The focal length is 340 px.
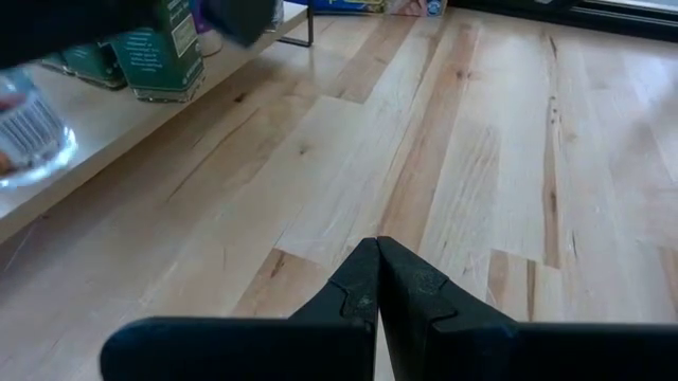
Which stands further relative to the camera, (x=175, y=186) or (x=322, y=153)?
(x=322, y=153)

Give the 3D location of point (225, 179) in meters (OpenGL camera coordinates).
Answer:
(-0.088, 0.011, -0.258)

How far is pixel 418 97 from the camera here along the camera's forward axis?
34.8cm

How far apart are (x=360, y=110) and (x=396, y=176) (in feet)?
0.306

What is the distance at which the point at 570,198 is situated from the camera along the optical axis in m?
0.258

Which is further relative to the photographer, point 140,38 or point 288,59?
point 288,59

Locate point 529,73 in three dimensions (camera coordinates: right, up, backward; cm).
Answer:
(21.9, 14.0, -39.6)

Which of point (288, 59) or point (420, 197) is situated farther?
point (288, 59)

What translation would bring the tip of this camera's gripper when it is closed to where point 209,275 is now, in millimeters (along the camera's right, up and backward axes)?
(-88, -30, -93)

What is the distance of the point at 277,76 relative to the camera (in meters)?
0.368

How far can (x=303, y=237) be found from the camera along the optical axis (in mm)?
225

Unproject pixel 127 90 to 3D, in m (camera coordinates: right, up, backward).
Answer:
(-0.161, 0.078, -0.257)

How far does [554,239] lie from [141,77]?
0.309m

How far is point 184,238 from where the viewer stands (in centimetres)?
22.1

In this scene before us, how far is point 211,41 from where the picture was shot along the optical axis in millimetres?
296

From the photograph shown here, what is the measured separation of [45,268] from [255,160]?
0.486ft

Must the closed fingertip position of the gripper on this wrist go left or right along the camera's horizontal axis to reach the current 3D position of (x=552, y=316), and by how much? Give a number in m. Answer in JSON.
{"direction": "right", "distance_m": 0.110}

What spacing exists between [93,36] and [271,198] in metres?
0.144

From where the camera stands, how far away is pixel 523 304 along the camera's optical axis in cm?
19.8

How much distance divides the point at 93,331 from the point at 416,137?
10.37 inches

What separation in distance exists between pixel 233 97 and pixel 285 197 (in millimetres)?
145

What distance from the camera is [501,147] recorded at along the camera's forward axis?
0.298 metres

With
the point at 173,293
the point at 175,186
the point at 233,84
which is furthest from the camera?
the point at 233,84

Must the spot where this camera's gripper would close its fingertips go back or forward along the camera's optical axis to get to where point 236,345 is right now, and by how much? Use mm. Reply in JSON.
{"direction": "back", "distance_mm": 75}

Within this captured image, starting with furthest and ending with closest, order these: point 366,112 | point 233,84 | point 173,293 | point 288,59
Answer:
point 288,59 > point 233,84 > point 366,112 > point 173,293

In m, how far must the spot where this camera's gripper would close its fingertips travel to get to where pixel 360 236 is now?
0.118

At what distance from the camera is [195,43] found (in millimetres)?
245
